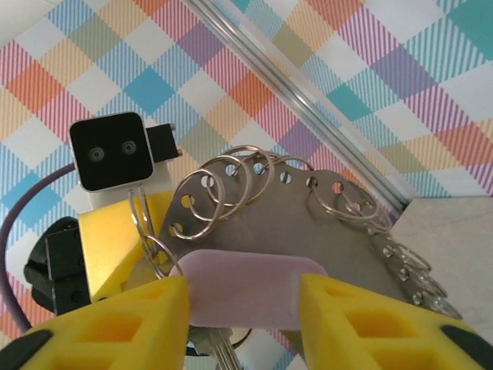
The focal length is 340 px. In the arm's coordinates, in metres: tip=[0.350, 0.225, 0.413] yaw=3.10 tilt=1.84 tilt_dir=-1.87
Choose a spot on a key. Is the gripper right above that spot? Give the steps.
Key: at (211, 341)
Spot straight below the gripper: (272, 321)
Gap right in the image: about -0.024 m
Gap up in the image: about 0.015 m, after correcting for the viewing angle (in raw pixels, the point is below the landing spot)
Image right, in the arm's axes = (cos(yaw), sin(yaw)) = (cos(3.10), sin(3.10)) = (-0.999, 0.042)
Image up, in the arm's axes = (-sin(yaw), cos(yaw)) = (-0.042, -0.999)
Move = gap right * image right + gap up * image up = -0.024 * (-0.999, 0.042) + 0.015 * (-0.042, -0.999) = (0.023, -0.016) m
Goal = tip + move = (0.350, 0.225) + (0.023, -0.016) = (0.373, 0.209) m
Length of the move = sqrt(0.023^2 + (-0.016)^2) = 0.028 m
Lined up (within 0.02 m)? 0.028 >= 0.02, so no
